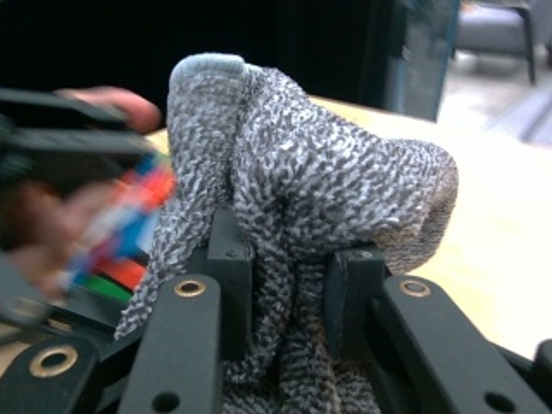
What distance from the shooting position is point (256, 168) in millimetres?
82

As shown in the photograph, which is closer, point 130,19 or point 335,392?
point 335,392

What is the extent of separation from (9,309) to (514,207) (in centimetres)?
38.5

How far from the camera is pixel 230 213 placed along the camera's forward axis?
9.2 cm

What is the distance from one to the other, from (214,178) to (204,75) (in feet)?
0.094

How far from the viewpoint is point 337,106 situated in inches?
23.82

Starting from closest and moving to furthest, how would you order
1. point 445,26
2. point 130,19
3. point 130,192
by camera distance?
point 130,192, point 130,19, point 445,26

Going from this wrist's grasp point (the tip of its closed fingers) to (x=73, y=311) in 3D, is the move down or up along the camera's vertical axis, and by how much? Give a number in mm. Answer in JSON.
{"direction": "down", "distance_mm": 24}

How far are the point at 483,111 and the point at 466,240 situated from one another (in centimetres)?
229.0

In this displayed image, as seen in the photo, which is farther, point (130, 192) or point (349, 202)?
point (130, 192)

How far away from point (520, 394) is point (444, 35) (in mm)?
1992

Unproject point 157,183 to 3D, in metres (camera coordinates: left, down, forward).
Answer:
(0.050, -0.010, 0.154)

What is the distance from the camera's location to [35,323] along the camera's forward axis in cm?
10.2

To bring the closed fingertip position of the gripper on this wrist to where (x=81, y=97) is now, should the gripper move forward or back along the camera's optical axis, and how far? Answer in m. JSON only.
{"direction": "forward", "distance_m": 0.045}

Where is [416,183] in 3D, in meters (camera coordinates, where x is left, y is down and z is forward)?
(-0.030, -0.005, 0.083)

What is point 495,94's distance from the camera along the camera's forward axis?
2512 mm

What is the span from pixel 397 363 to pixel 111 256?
0.121m

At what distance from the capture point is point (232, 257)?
0.075 meters

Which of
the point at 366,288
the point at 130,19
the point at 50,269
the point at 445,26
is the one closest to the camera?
the point at 366,288

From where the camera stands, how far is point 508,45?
2.563m

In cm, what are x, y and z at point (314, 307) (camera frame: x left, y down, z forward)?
(-0.9, 2.4, 8.9)

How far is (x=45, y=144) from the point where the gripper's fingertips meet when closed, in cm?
9.8

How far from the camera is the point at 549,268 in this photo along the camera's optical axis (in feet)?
0.936

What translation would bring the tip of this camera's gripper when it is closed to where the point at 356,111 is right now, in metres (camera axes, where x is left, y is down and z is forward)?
(-0.120, -0.152, 0.464)

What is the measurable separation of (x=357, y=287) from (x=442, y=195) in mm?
31

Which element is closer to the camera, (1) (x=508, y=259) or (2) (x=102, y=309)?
(2) (x=102, y=309)

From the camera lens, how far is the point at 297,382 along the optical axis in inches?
3.50
